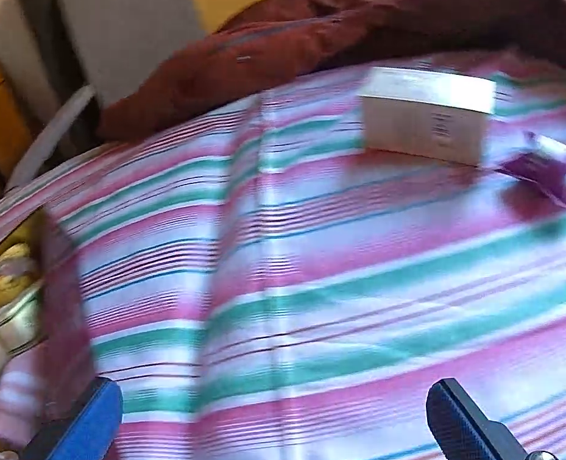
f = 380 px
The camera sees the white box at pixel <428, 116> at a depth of 25 centimeters.
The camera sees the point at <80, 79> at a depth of 97 centimeters.
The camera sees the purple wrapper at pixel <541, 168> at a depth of 21 centimeters.
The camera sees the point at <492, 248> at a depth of 20 centimeters.
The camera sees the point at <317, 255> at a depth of 23 centimeters.
